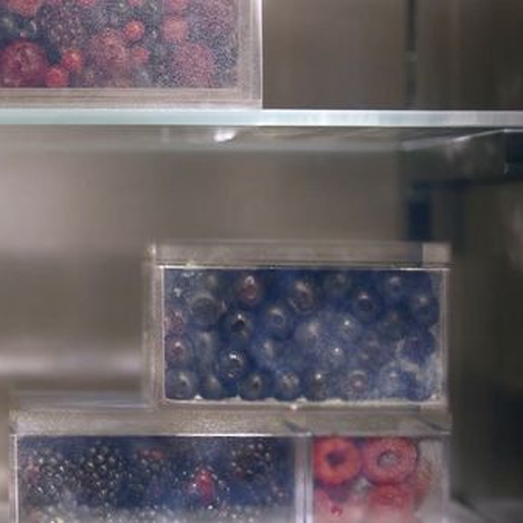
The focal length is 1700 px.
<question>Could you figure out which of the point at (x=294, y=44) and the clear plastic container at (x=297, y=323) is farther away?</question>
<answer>The point at (x=294, y=44).</answer>
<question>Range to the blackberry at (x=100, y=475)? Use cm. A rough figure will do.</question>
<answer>68 centimetres.</answer>
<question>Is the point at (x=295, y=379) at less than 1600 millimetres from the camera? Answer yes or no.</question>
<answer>Yes.</answer>
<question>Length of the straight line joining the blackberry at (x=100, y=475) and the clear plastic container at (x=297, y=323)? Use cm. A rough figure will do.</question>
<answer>10 centimetres.</answer>
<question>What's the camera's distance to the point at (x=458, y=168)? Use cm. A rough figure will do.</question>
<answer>74 centimetres.</answer>
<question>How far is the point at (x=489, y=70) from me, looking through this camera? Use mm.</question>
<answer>756 millimetres.</answer>
